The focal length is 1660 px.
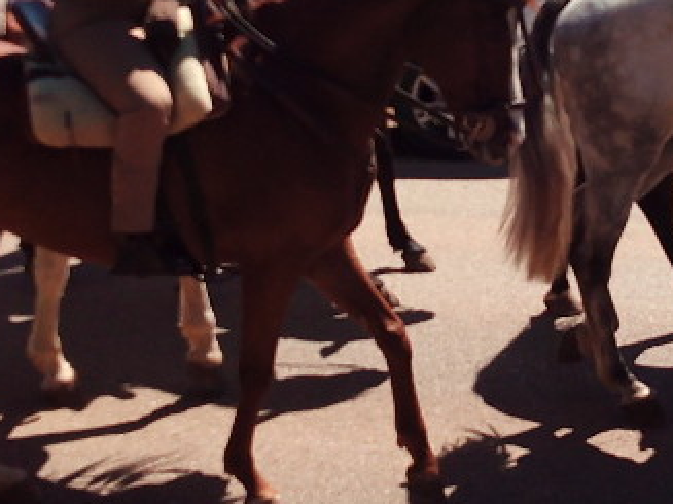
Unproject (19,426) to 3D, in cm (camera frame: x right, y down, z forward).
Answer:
(-135, 74, 728)

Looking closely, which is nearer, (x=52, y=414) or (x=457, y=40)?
(x=457, y=40)

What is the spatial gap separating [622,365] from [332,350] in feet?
5.45

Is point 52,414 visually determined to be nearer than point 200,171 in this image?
No

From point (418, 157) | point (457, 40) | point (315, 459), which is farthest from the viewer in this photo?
point (418, 157)

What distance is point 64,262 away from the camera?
7.55 meters

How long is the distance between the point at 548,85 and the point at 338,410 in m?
1.74

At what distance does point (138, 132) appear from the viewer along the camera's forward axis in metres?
5.84

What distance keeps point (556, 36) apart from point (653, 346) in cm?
166

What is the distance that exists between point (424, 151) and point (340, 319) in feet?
15.2

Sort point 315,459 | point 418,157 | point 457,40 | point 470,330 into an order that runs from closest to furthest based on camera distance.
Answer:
point 457,40 < point 315,459 < point 470,330 < point 418,157

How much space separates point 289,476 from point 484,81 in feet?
6.04

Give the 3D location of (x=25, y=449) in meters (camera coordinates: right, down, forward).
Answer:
(-1.27, 0.81, 7.00)

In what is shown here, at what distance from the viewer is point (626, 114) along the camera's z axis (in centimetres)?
713

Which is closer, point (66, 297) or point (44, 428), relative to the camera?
point (44, 428)

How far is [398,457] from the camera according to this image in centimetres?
671

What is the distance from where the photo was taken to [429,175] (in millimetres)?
12270

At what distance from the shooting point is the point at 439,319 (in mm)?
8490

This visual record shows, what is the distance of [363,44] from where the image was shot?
233 inches

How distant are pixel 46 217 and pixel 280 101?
3.14ft

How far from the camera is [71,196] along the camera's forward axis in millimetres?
6094

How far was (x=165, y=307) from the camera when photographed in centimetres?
896

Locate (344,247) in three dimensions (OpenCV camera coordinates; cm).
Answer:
(3, -2, 629)
